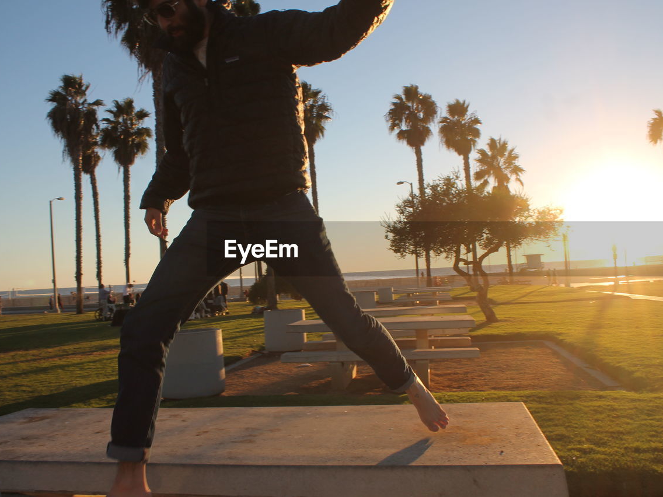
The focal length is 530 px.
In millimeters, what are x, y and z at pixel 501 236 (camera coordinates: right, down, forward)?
(4701, -331, 14737)

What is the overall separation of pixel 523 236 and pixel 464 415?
13534 mm

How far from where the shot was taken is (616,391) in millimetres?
5432

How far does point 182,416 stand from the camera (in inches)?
115

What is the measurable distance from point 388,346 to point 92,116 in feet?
108

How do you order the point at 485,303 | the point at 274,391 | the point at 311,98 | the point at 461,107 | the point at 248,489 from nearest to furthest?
the point at 248,489 < the point at 274,391 < the point at 485,303 < the point at 311,98 < the point at 461,107

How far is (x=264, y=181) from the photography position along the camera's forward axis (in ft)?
6.29

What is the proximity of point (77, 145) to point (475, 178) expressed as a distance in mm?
28881

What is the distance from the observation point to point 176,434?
250 centimetres

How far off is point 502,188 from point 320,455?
14.7 m

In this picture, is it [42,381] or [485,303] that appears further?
[485,303]

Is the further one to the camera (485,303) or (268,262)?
(485,303)

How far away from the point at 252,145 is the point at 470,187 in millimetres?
14047

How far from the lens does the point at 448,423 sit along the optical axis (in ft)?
7.98

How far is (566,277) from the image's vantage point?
148 feet

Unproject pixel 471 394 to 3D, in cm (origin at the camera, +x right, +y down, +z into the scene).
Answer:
(144, 149, 546)

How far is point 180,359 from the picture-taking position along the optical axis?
6270 mm

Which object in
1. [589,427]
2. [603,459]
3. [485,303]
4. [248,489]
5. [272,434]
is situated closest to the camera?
[248,489]

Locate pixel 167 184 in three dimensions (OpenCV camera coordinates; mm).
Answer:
(-717, -279, 2288)

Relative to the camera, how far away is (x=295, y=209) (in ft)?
6.52

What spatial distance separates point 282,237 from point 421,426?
3.70 feet

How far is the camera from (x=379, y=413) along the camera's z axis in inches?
109

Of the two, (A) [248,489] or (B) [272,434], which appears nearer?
(A) [248,489]
